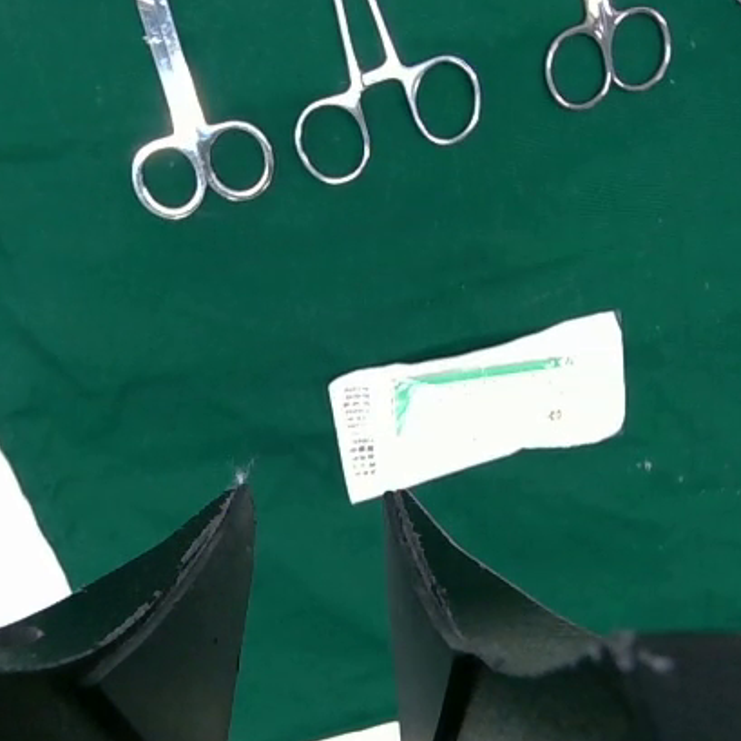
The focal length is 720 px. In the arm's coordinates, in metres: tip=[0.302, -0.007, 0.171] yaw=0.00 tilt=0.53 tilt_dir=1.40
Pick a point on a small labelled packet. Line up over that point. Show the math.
Small labelled packet: pixel (548, 390)
Going straight down, the gripper lands at: (301, 329)
Gap right in the picture ≈ 0.107 m
Gap up in the picture ≈ -0.029 m
Picture right, in the arm's axes = (cos(yaw), sin(yaw)) = (cos(0.00), sin(0.00)) = (1.000, 0.000)
Picture up, in the arm's axes = (-sin(yaw), cos(yaw)) = (0.000, 1.000)
Move = gap right × picture right + gap up × picture up = 0.107 × (1.000, 0.000) + (-0.029) × (0.000, 1.000) = (0.107, -0.029) m
New position = tip + move = (0.302, -0.007) + (0.107, -0.029) = (0.409, -0.036) m
Length of the move = √(0.107² + (-0.029)²) = 0.111 m
Lined up to begin with (within 0.02 m)? 0.111 ≥ 0.02, so no
